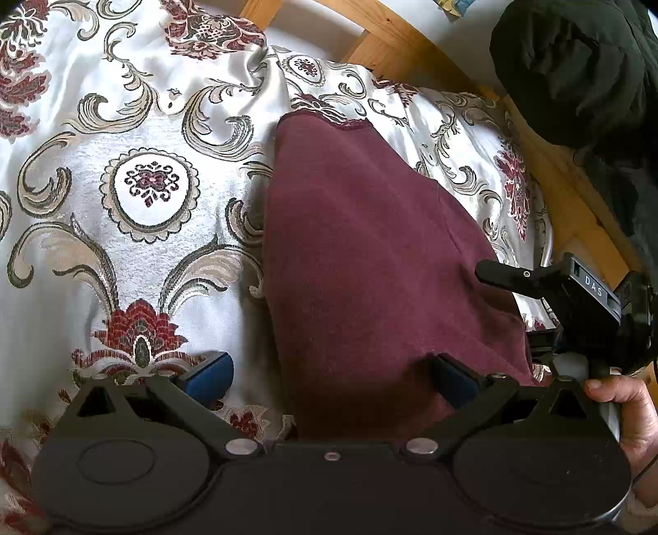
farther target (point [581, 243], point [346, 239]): point [581, 243]
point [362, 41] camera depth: 376 mm
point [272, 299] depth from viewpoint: 159 mm
